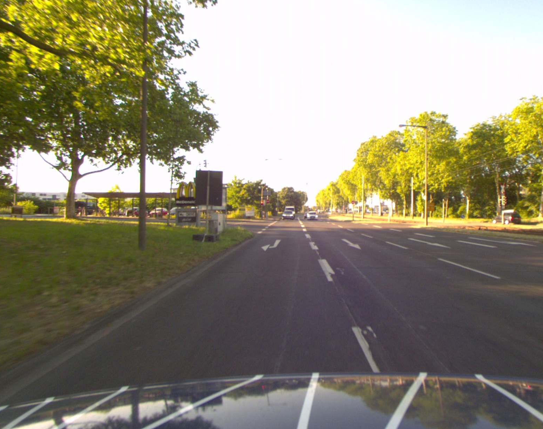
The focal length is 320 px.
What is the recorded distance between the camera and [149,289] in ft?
22.2

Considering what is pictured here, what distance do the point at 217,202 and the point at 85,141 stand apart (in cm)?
1201

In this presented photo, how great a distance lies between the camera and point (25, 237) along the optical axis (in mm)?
11342

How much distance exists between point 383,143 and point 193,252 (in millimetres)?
68025

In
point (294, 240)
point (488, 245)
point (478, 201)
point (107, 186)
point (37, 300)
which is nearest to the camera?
point (37, 300)

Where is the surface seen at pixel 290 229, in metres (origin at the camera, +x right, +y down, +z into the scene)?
(1.87, 1.31, 27.35)

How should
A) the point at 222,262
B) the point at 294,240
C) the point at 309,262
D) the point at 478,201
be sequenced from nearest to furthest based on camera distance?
the point at 309,262, the point at 222,262, the point at 294,240, the point at 478,201

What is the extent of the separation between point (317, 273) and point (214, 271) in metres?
2.95

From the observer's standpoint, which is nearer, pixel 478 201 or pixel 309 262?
pixel 309 262

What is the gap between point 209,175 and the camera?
1483cm

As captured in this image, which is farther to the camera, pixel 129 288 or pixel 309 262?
pixel 309 262

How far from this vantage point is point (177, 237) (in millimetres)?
15411

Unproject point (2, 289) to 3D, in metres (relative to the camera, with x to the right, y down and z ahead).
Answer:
(-4.55, 1.29, 6.22)

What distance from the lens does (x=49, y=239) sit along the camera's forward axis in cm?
1134

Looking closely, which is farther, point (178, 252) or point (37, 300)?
point (178, 252)

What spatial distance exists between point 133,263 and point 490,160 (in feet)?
196

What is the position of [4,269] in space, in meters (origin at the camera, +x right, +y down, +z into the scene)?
(-5.32, 1.11, 7.33)

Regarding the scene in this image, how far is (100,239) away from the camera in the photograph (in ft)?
40.8

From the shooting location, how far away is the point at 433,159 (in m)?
49.7

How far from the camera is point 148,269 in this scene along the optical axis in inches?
345

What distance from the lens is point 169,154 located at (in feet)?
69.7

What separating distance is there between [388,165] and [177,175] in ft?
182

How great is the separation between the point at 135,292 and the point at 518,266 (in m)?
10.4
